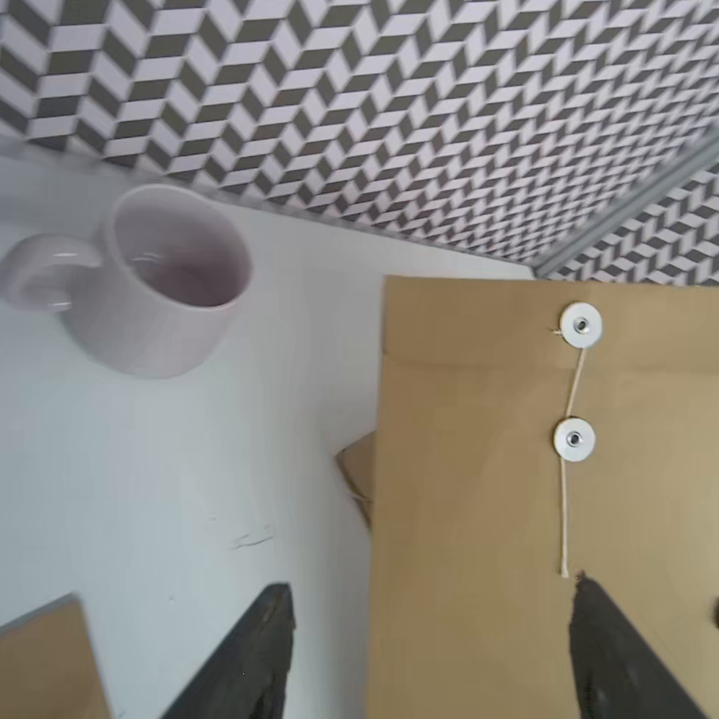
The photo places the white disc near 575,437 at a depth of 26.0 centimeters.
Distance from the claw tips to the pink mug near 146,287 is estimated at 25.9 centimeters.
Horizontally, the brown paper near 676,395 is offset from the gripper to the right.
Seen from the wrist camera, the white disc near 575,437 is offset from the fingertips by 9.0 centimeters to the right.
